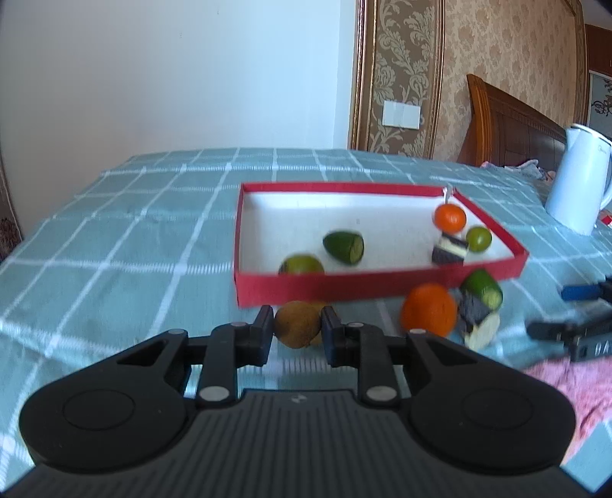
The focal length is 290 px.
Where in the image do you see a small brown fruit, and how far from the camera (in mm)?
[296, 324], 134 mm

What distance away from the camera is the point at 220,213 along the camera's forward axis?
1.157 feet

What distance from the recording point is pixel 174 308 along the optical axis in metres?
0.207

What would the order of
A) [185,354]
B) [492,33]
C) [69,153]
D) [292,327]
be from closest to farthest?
1. [185,354]
2. [292,327]
3. [69,153]
4. [492,33]

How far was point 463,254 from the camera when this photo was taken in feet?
0.820

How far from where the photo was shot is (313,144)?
0.927 m

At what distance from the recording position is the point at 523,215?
1.399ft

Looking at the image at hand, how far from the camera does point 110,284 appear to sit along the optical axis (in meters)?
0.221

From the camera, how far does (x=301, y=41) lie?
2.413 feet

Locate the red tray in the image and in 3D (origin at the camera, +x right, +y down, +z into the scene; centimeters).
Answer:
(344, 285), at (3.4, 3.3, 20.9)

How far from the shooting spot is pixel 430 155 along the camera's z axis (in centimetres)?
102.0

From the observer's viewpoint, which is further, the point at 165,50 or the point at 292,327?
the point at 165,50

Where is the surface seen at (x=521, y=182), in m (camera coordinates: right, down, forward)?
(0.679, -0.180, 0.657)

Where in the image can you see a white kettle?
(577, 184)

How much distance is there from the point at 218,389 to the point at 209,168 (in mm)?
509

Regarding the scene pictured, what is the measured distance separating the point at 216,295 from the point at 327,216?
17.8 centimetres

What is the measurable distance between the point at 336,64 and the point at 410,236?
0.760 metres

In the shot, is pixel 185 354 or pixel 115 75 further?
pixel 115 75

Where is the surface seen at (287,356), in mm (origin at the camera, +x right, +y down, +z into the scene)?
(-7, 75, 177)

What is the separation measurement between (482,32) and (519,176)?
2.562ft
